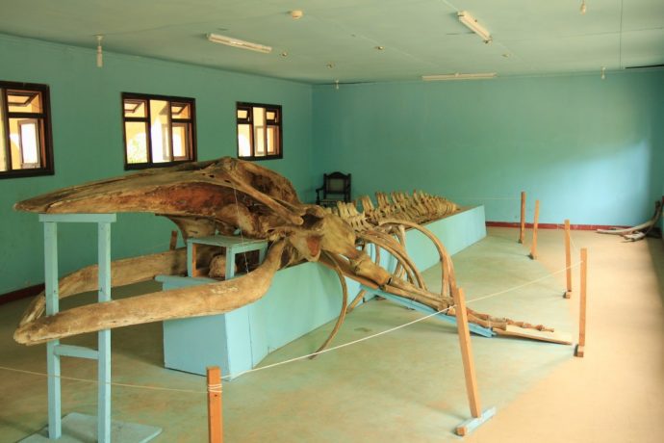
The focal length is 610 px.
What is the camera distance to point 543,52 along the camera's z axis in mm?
9438

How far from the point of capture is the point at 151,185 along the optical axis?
3.38 metres

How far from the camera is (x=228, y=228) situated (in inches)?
187

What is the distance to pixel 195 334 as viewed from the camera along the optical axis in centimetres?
503

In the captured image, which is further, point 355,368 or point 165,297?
point 355,368

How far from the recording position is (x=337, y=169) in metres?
15.2

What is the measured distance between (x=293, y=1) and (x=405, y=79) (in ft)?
27.0

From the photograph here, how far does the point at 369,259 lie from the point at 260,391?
1.50 metres

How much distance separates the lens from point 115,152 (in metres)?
9.03

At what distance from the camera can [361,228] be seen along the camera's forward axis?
269 inches

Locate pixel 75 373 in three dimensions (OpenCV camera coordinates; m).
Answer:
(-2.13, 1.26, 5.11)

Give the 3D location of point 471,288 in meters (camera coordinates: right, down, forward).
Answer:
(1.80, 0.86, 7.95)

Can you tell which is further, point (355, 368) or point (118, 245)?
point (118, 245)

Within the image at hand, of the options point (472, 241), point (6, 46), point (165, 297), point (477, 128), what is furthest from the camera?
point (477, 128)

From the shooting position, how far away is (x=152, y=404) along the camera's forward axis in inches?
175

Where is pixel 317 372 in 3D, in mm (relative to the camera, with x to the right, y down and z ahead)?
(-124, 1249, 5098)

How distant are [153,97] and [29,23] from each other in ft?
10.4

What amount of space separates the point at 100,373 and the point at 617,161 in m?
11.7

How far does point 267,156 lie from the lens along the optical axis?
1330 cm

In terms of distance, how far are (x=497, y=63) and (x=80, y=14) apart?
6994mm

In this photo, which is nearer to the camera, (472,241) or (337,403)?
(337,403)

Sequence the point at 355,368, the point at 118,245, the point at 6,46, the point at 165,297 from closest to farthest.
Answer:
the point at 165,297, the point at 355,368, the point at 6,46, the point at 118,245

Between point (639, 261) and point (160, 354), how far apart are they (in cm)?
756
